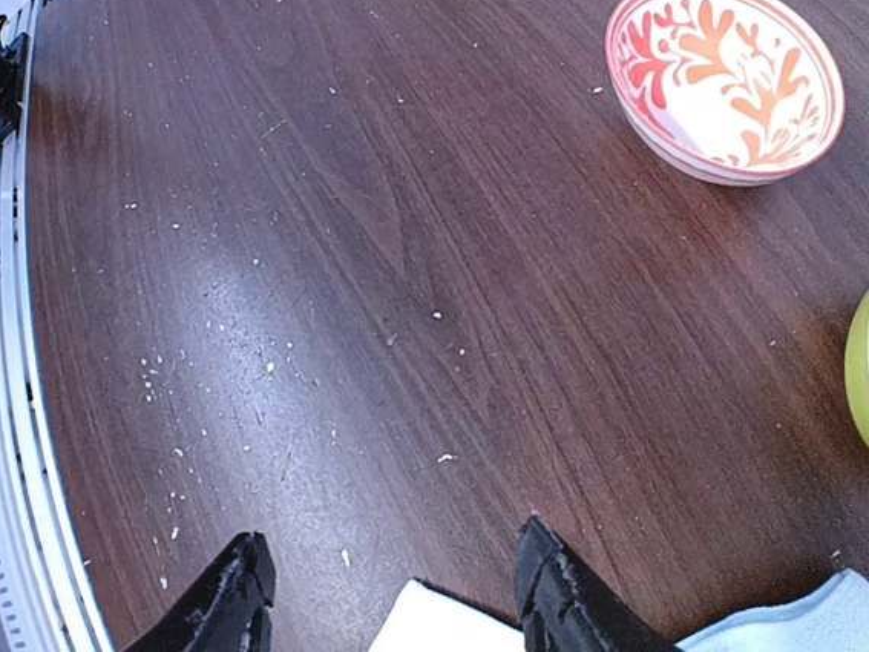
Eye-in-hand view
<question>sideways move needed to align with the towel near 417,628?</question>
<answer>0.5 inches right</answer>
<question>sideways move needed to align with the red-and-white bowl near 727,83?
[A] 6.9 inches right [B] 6.9 inches left</question>
<answer>[A] 6.9 inches right</answer>
<question>how far till the fingertips are even with the red-and-white bowl near 727,83
[A] 3.1 inches [B] 10.4 inches [C] 7.0 inches [D] 4.7 inches</question>
<answer>[C] 7.0 inches</answer>
<question>Along the tool's pointing axis, how far past the tip is the towel near 417,628?
[A] 2.3 inches [B] 1.4 inches</question>
<answer>[A] 2.3 inches</answer>
